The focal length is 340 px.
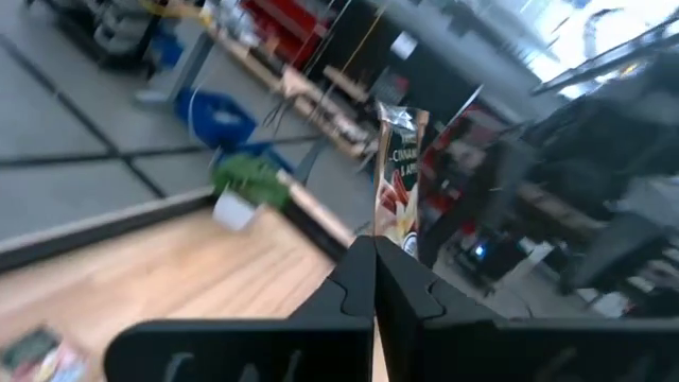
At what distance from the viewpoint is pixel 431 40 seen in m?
4.41

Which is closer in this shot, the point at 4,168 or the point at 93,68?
the point at 4,168

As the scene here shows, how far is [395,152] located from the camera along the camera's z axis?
4.96 inches

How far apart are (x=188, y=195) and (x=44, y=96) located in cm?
197.6

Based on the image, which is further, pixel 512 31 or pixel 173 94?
pixel 512 31

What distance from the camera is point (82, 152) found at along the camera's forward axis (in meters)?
1.75

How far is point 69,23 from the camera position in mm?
2443

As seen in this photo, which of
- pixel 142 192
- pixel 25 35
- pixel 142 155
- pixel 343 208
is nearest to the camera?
pixel 142 192

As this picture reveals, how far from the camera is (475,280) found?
401.9cm

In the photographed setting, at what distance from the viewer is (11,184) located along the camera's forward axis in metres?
1.37

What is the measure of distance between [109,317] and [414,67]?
4642 mm

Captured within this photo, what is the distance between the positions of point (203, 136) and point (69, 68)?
0.92 meters

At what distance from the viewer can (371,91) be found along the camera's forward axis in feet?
15.13

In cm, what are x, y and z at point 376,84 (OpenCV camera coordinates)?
(45.2, -146.9, 459.1)

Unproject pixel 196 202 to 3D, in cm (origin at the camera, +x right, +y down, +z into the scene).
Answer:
(-25.5, 1.4, 60.1)

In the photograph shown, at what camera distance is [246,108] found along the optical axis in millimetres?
3413

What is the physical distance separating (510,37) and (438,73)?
2.992 ft
